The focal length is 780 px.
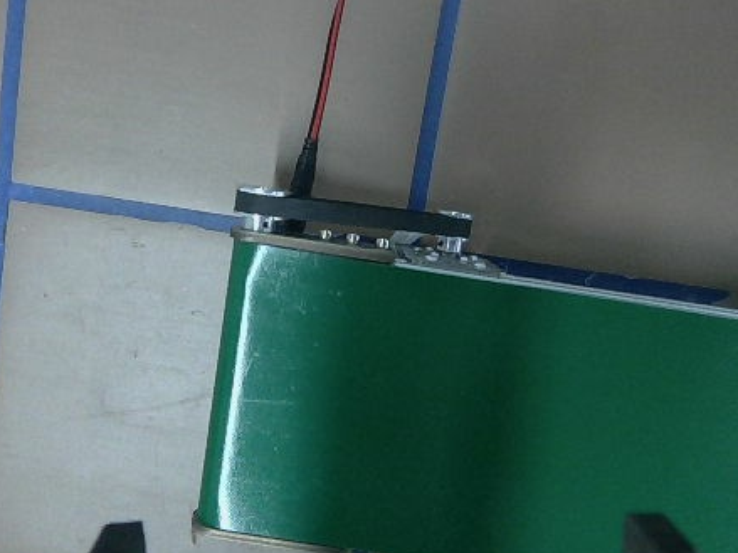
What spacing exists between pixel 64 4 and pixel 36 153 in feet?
0.28

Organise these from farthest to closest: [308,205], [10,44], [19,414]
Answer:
[19,414], [10,44], [308,205]

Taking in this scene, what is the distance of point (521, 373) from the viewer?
39.5 cm

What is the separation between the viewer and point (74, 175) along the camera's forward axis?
0.44 meters

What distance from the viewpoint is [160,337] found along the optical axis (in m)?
0.46

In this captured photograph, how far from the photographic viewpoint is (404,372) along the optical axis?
15.40 inches

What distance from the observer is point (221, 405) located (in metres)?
0.39

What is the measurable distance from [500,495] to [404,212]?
0.15m

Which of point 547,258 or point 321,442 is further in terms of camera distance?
point 547,258

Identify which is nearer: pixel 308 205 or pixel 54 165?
pixel 308 205

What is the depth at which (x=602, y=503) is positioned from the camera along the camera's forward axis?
1.334 ft

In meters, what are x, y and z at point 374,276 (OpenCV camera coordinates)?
(0.002, 0.000, 0.383)

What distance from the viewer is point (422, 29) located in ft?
1.43

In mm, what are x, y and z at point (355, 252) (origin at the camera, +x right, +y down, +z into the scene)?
(-7, -12, 380)

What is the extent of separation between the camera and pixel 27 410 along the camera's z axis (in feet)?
1.51

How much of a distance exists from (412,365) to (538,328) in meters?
0.07

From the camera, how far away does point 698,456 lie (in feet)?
1.33

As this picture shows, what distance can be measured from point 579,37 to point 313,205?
0.18m

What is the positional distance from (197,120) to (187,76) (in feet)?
0.08

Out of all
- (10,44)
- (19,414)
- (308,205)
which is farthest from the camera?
(19,414)

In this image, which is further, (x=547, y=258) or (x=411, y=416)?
(x=547, y=258)

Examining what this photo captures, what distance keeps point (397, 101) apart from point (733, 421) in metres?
0.24

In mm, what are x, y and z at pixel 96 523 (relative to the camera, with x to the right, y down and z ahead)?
(-167, 152, 473)
